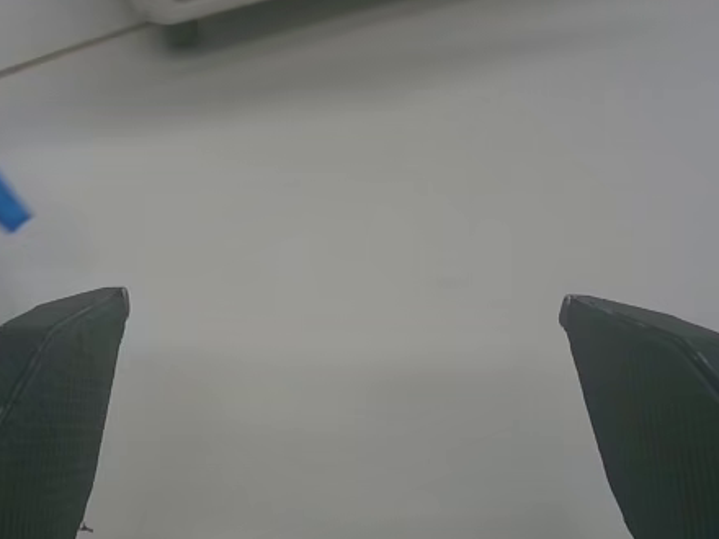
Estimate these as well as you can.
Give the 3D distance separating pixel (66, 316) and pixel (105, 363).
15 mm
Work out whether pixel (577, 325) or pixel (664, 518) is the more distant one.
Pixel (577, 325)
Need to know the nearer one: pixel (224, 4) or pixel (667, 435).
Pixel (667, 435)
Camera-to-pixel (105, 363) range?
90 mm
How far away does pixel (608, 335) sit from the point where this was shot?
92 mm
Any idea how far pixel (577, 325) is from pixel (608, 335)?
9 mm
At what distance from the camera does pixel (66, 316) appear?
77 mm
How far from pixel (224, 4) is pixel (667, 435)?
218 mm
